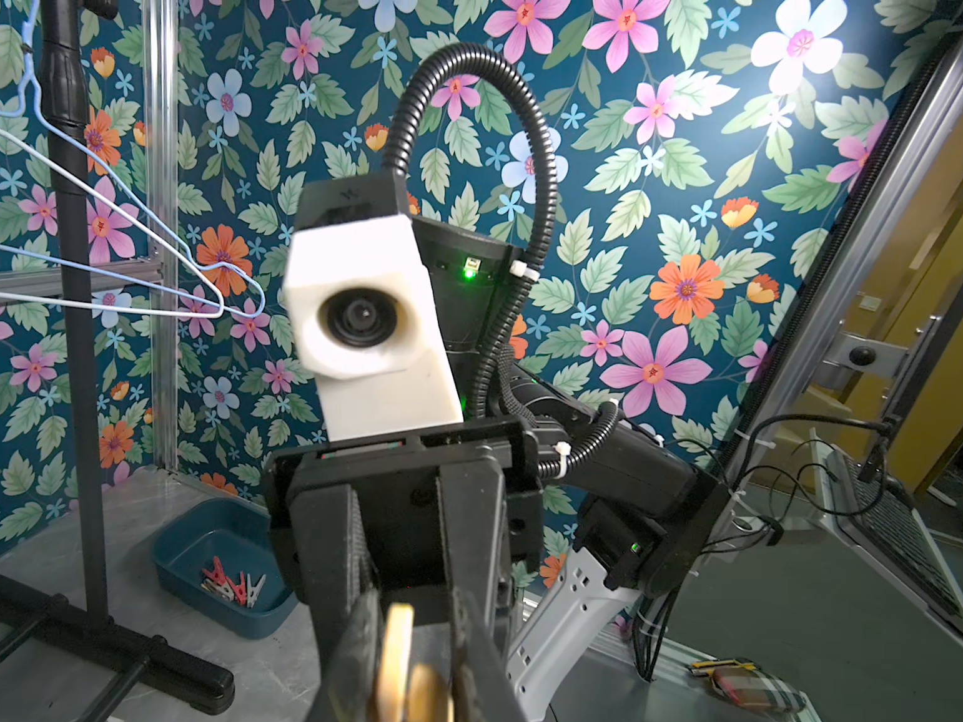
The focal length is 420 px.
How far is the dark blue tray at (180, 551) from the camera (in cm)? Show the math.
Physical size ≈ 24.2 cm
Edges: (198, 504), (243, 637)
Size in pixels = sqrt((243 - 198)^2 + (637 - 504)^2) = 140 px
Depth = focal length * physical size / size in pixels = 420 * 24.2 / 140 = 72.6 cm
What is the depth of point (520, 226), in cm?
60.2
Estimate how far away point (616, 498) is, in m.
0.381
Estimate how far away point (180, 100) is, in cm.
68.9
